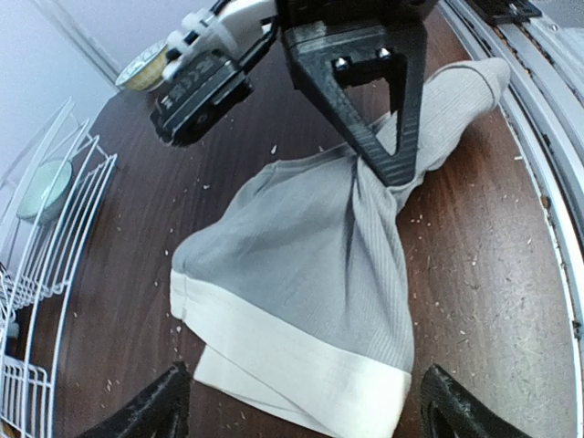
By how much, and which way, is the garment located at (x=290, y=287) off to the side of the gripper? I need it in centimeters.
left: 0.8 centimetres
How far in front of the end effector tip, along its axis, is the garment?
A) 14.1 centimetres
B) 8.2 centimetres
B) 8.2 centimetres
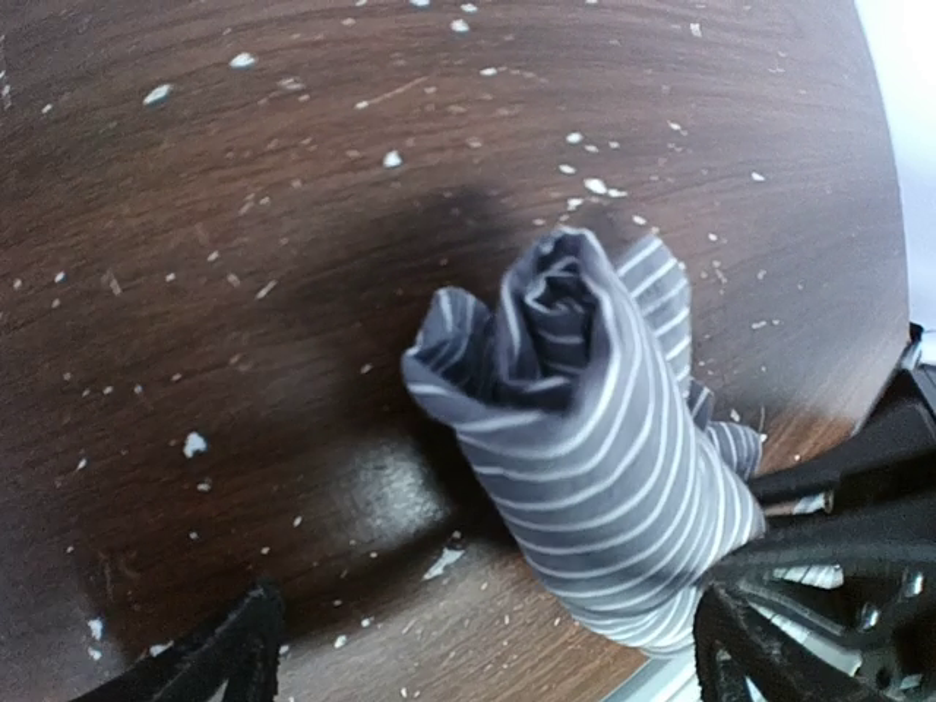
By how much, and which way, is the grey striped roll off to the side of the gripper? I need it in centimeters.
right: 1.5 centimetres
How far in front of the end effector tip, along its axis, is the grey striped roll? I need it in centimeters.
1.0 centimetres
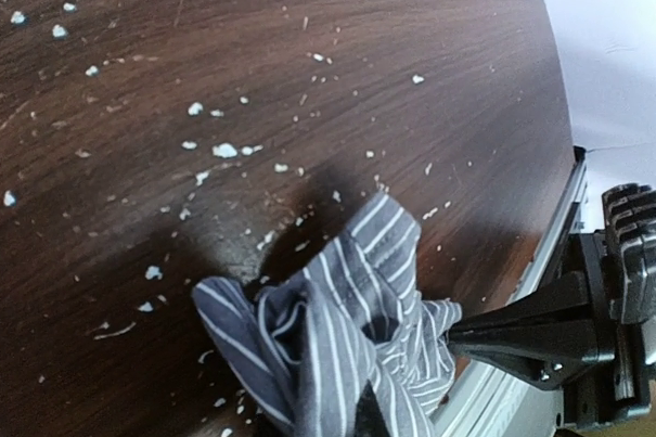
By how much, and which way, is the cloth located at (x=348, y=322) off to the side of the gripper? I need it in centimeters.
right: 0.6 centimetres
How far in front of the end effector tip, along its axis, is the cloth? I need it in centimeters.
0.7 centimetres
